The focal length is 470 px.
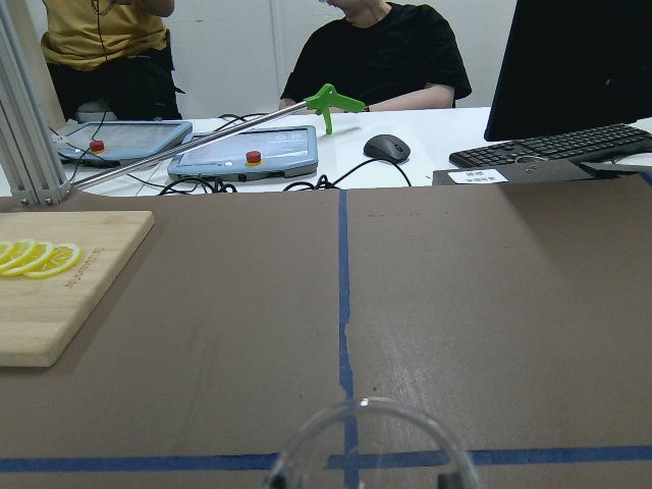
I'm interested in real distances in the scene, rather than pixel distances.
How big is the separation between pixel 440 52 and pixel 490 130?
0.801 metres

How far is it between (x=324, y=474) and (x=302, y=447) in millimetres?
24

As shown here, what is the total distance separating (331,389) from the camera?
1.154 feet

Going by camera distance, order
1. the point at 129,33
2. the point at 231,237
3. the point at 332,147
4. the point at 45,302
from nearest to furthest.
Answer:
1. the point at 45,302
2. the point at 231,237
3. the point at 332,147
4. the point at 129,33

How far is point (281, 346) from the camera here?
39.2 centimetres

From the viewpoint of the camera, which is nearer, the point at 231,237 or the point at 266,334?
the point at 266,334

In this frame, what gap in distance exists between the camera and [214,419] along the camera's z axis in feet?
1.095

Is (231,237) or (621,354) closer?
(621,354)

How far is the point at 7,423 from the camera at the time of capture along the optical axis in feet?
1.104

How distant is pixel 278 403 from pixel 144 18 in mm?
1578

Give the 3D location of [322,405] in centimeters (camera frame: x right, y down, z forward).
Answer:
(-0.3, 11.8, 33.9)

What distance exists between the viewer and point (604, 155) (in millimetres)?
926

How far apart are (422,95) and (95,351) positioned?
1155 mm

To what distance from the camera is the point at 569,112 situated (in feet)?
2.222

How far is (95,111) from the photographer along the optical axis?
1.560 m

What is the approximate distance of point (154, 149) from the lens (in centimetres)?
100.8

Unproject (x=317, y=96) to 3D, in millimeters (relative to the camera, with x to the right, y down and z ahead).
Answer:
(-22, -332, 1065)

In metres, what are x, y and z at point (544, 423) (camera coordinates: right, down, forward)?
(0.148, 0.123, 0.320)

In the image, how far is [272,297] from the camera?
447 millimetres

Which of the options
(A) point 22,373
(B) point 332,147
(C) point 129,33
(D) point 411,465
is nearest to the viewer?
(D) point 411,465

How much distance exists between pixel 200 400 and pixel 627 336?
34.4cm

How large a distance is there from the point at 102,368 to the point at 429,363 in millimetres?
261

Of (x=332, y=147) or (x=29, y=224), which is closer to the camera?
(x=29, y=224)
